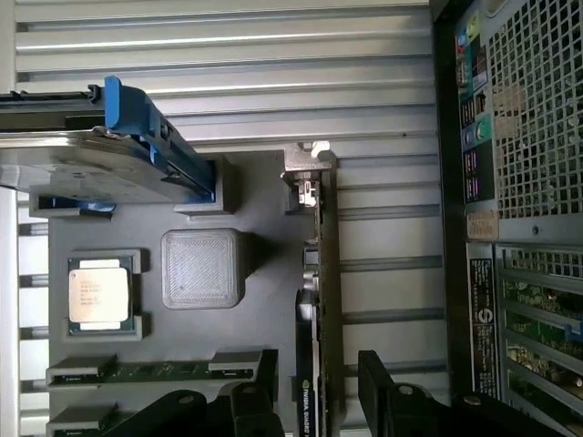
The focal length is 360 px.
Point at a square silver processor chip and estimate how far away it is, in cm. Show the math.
Pixel: (97, 290)
Edge pixels: (68, 295), (128, 295)
Apparent size = 128 − 68 = 60 px
Actual size ≈ 4.3 cm
Distance = focal length × actual size ÷ apparent size = 360 × 4.3 ÷ 60 = 25.8 cm
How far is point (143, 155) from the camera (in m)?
0.14
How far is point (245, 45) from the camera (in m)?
0.28
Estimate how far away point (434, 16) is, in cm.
26.5
